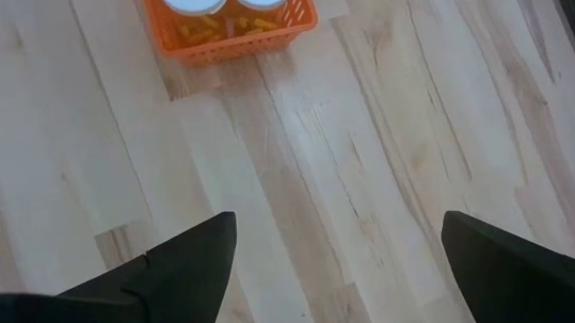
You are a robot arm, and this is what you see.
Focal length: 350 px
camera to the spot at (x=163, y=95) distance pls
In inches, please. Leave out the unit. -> 11.3
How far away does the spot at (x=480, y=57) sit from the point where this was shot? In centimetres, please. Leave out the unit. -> 32.7
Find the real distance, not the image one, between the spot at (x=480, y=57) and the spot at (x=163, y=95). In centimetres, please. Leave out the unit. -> 29.5
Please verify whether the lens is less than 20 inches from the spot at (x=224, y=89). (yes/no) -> Yes.
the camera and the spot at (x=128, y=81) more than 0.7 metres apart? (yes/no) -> No.
